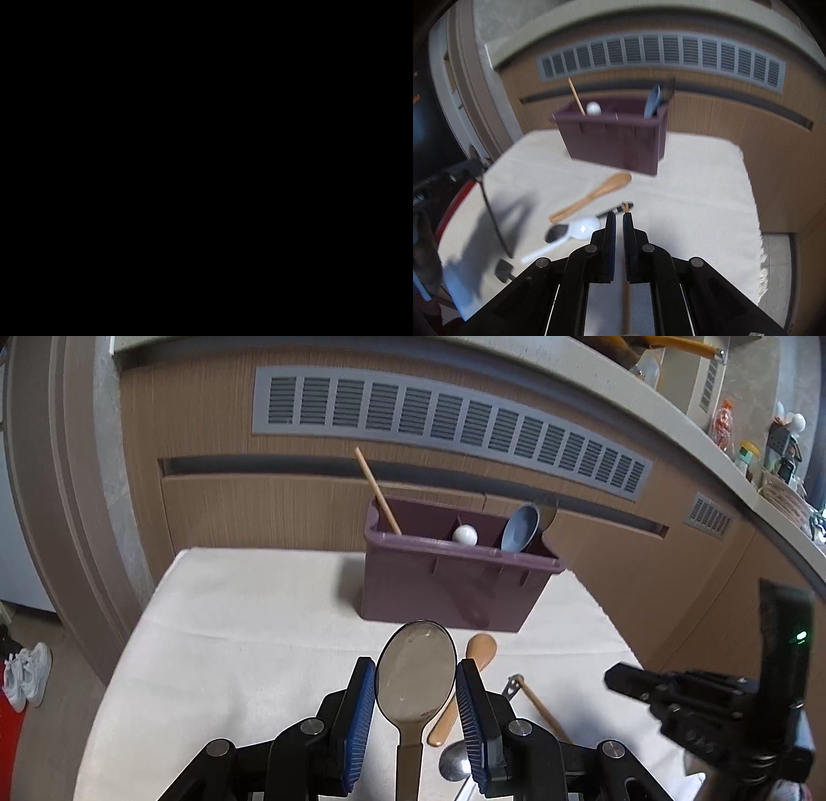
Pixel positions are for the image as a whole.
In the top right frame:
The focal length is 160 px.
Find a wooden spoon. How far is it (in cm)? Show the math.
Location: (594, 197)
Endpoints: (548, 218), (630, 174)
Size in the image = √((630 − 548)² + (218 − 174)²) = 93 px
Real size ≈ 14.5 cm
Depth = focal length × real size ÷ size in the image = 160 × 14.5 ÷ 93 = 24.9 cm
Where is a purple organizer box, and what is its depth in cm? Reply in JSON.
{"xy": [614, 140], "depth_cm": 23.2}
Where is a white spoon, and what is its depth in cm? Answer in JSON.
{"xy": [583, 229], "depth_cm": 18.7}
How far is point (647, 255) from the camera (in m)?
0.073
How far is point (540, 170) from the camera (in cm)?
30.7
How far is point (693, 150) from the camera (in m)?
0.290
